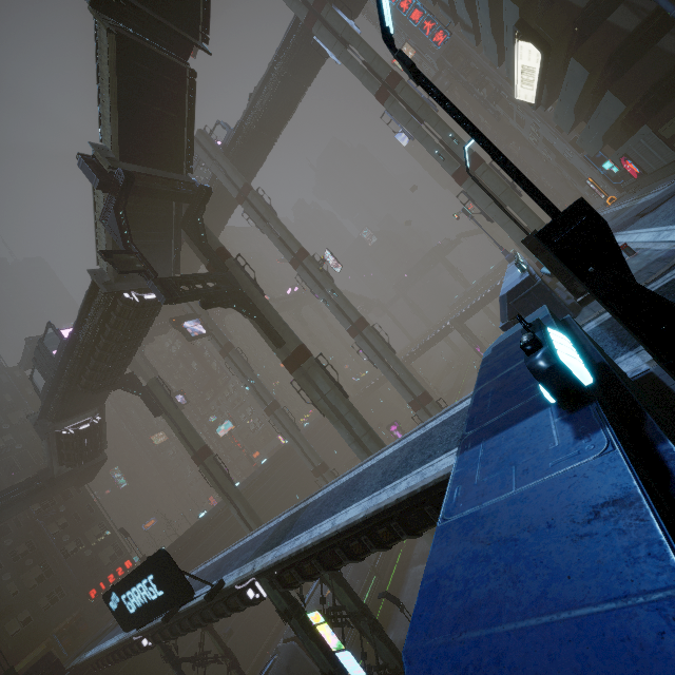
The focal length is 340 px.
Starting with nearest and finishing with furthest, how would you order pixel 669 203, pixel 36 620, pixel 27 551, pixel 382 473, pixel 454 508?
pixel 454 508, pixel 382 473, pixel 669 203, pixel 36 620, pixel 27 551

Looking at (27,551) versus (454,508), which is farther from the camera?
(27,551)

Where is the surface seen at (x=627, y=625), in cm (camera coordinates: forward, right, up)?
(103, 89, -88)

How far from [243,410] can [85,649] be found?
1689 inches

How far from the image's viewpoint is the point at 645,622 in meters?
1.01

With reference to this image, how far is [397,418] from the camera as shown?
79.8 metres

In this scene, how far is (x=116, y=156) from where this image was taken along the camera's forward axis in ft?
60.5

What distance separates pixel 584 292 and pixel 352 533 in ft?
36.0

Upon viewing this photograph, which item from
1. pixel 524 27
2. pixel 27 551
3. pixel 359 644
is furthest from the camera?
pixel 27 551

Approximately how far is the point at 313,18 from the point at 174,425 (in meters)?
36.6

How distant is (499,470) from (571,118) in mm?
35891

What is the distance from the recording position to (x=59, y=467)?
108 ft

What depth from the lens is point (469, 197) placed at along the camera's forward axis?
2567cm

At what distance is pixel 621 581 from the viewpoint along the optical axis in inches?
45.3

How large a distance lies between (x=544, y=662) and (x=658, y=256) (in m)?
13.5

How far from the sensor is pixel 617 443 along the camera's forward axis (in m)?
1.72

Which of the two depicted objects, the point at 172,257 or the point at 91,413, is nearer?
the point at 172,257

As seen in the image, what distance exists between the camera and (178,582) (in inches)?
478

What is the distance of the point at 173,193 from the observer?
21.2 meters

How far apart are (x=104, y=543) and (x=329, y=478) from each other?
29008 millimetres

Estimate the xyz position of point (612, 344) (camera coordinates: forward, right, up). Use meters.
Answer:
(7.57, 6.17, -0.15)

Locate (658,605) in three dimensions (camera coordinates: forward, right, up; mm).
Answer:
(1019, 969, -810)

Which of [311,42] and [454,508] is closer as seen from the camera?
[454,508]
